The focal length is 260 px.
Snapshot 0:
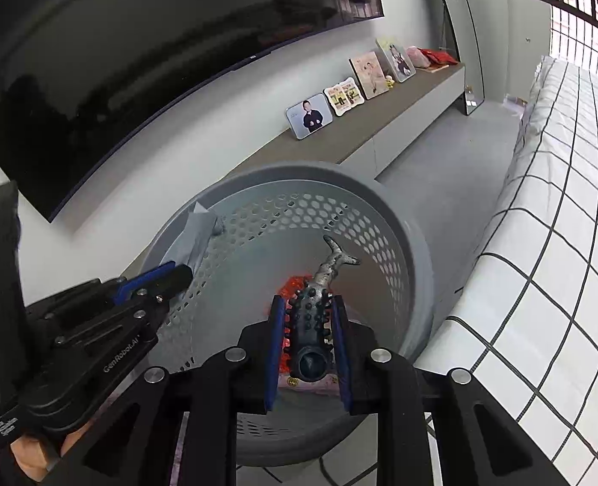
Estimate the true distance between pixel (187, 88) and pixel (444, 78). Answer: It comes to 117.9 centimeters.
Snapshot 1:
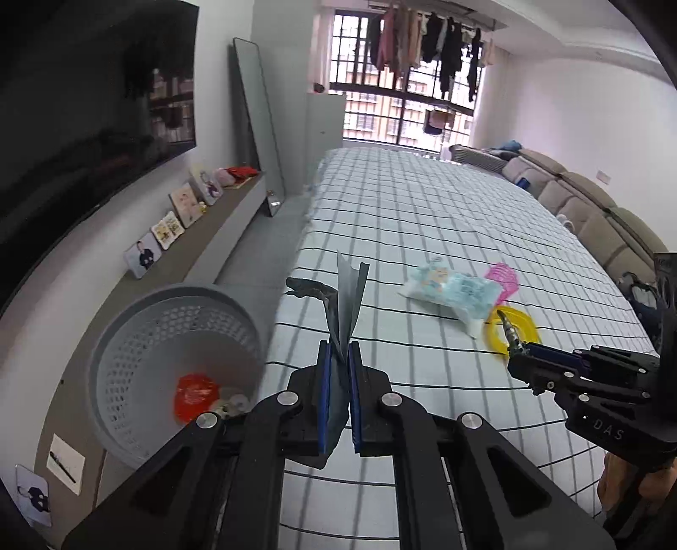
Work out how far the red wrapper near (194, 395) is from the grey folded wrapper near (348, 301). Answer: About 40.7 centimeters apart.
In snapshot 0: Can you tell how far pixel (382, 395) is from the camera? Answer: Roughly 6.3 centimeters from the viewpoint.
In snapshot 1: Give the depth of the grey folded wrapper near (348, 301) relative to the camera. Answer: I'd estimate 12.1 centimeters.
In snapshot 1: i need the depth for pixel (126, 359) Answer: Looks like 27.7 centimeters.
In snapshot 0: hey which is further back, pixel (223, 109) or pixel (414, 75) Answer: Pixel (414, 75) is farther.
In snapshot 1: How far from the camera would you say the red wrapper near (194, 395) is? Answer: Around 37.5 centimeters.
